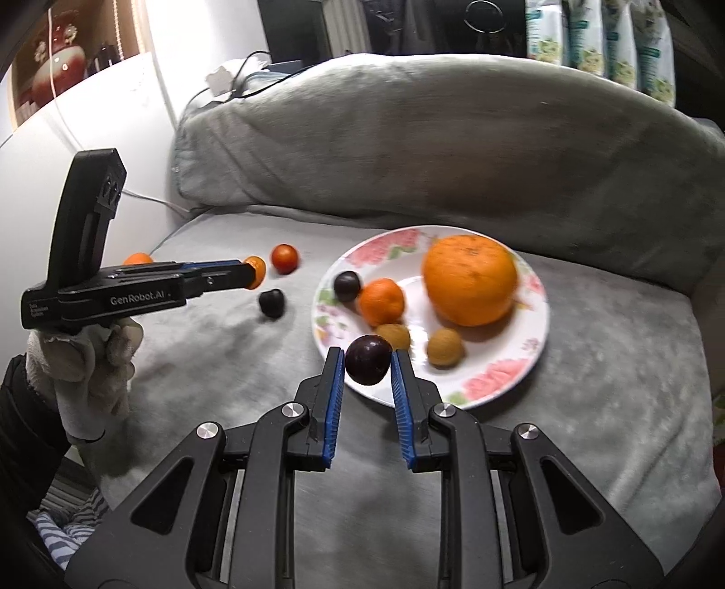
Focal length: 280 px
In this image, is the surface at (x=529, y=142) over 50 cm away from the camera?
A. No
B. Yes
A
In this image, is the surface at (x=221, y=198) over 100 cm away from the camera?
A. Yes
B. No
B
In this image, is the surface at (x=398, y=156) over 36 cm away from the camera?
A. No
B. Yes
A
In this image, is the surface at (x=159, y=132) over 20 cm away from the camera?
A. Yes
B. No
A
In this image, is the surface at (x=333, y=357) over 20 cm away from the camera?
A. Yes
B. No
B
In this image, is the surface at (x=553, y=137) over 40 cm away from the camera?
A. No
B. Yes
A
